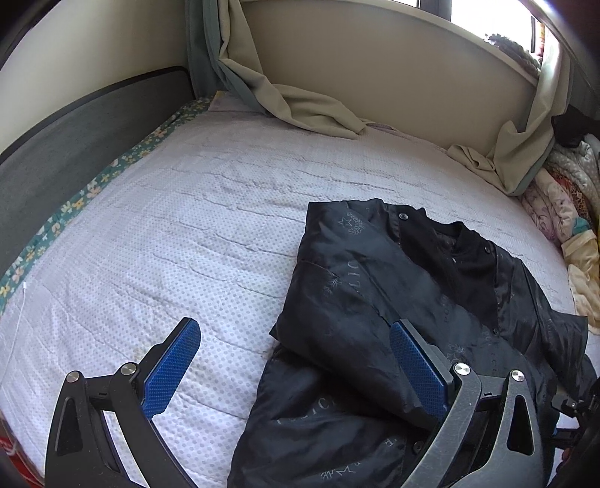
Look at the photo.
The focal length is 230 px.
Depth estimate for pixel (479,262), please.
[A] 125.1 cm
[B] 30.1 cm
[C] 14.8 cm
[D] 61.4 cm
B
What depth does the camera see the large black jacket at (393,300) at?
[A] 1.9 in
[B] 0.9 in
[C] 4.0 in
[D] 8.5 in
D
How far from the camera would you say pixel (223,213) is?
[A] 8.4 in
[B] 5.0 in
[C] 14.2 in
C
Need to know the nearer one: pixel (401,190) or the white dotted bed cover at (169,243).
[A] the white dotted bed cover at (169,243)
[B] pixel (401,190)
A
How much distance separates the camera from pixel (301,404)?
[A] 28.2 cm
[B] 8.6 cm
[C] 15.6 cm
C
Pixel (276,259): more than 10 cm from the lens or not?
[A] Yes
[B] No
A
